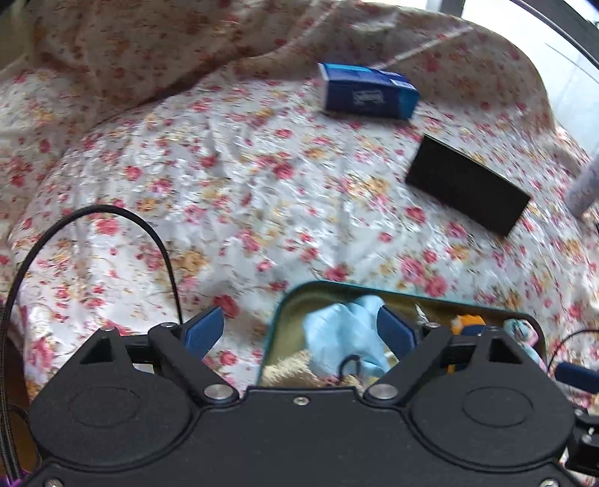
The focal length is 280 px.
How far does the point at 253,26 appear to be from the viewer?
0.43 metres

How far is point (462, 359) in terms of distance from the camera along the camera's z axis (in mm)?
76

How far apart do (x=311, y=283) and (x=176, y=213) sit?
0.542 ft

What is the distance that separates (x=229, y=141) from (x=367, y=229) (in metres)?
0.22

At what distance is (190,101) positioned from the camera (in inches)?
16.45

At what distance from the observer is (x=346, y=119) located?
0.40 m

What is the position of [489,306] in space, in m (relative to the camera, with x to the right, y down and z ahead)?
(0.206, 0.069, 0.252)

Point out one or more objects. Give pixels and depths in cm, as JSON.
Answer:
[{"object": "light blue face mask", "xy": [341, 333], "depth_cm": 19.4}, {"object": "beige crocheted cloth", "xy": [288, 371], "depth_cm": 16.1}]

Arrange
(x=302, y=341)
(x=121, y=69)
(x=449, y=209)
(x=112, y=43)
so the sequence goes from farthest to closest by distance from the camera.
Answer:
(x=121, y=69) > (x=112, y=43) > (x=449, y=209) > (x=302, y=341)

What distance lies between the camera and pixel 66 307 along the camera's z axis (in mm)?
164

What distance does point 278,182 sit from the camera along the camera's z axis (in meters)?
0.31

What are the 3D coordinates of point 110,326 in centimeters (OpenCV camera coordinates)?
(-14.2, 6.1, 16.6)

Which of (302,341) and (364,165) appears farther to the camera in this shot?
(364,165)

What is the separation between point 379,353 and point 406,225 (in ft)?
0.52

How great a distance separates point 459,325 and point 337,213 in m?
0.17

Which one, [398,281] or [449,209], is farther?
[449,209]

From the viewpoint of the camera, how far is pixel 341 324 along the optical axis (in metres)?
0.20

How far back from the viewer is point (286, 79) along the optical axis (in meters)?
0.48
